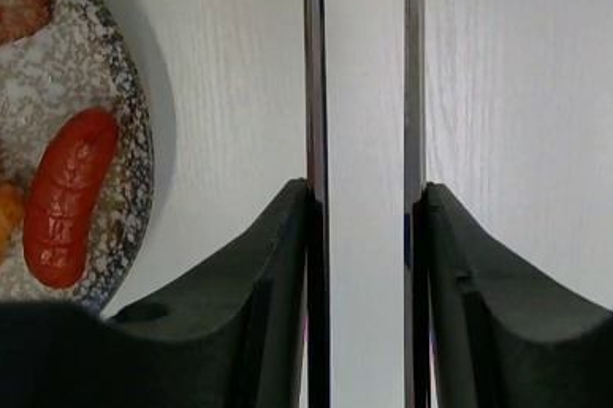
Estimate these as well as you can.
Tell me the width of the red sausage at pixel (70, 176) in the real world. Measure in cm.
approximately 2.7 centimeters

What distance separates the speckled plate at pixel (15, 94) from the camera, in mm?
approximately 290 millimeters

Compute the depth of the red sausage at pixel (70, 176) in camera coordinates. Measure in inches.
approximately 10.7 inches

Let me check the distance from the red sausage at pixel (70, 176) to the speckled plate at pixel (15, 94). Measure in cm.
approximately 5.4 centimeters

